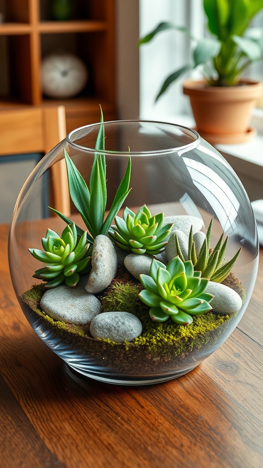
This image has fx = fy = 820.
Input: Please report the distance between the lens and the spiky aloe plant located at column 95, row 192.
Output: About 90.0 centimeters.
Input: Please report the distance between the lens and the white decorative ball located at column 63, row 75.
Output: About 227.7 centimeters.
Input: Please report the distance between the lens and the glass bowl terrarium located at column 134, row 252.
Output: About 88.9 centimeters.
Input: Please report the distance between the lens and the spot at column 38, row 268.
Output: About 91.6 centimeters.
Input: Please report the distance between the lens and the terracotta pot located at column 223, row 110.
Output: About 181.6 centimeters.
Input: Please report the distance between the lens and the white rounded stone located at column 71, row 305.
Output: About 86.6 centimeters.
